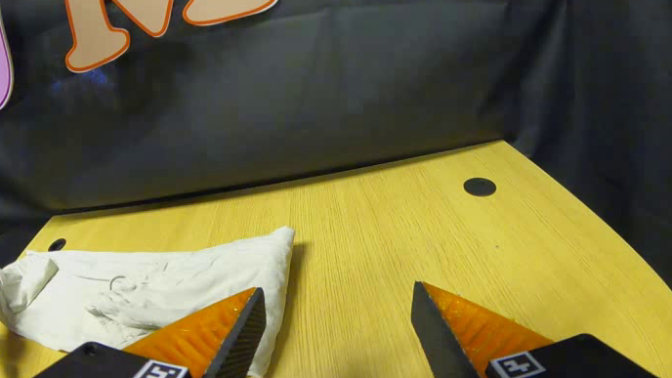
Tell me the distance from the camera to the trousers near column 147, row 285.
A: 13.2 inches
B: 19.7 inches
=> A
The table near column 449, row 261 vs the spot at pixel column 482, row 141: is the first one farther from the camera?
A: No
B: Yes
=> A
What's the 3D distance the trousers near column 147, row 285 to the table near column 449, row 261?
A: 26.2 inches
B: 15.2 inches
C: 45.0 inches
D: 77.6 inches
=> B
